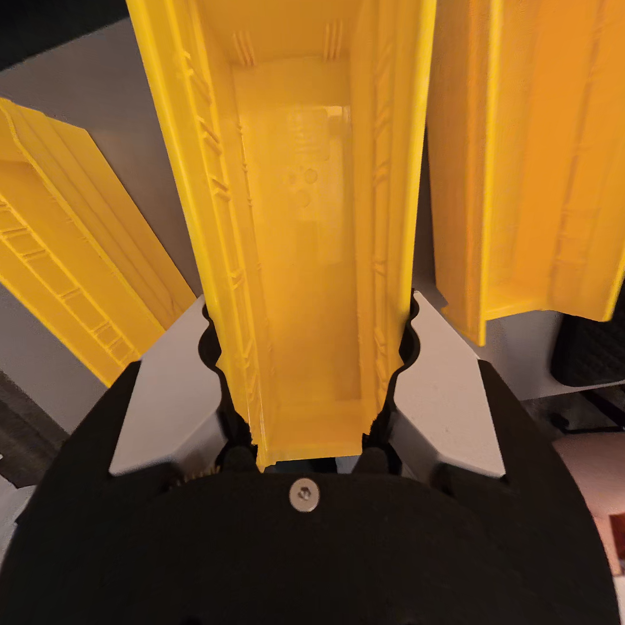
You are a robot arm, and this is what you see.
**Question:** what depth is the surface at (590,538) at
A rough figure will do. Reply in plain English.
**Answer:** About 5 cm.

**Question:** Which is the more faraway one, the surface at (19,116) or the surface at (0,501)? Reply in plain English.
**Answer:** The surface at (0,501), I'd say.

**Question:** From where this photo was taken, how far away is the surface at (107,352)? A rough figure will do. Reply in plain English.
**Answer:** The depth is 30 cm.

